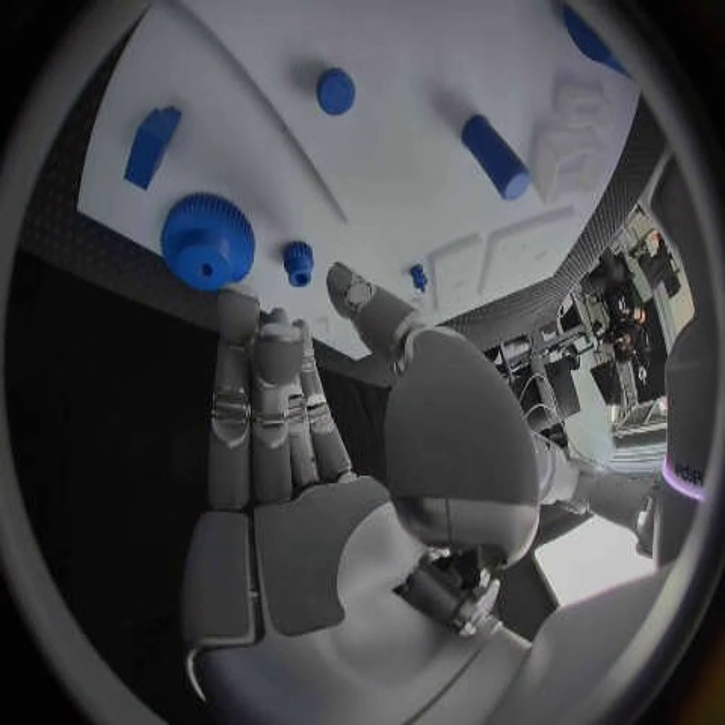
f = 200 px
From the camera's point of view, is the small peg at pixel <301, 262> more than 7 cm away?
yes
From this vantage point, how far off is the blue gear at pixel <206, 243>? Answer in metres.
0.085
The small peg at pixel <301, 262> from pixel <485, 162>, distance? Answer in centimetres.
11.4
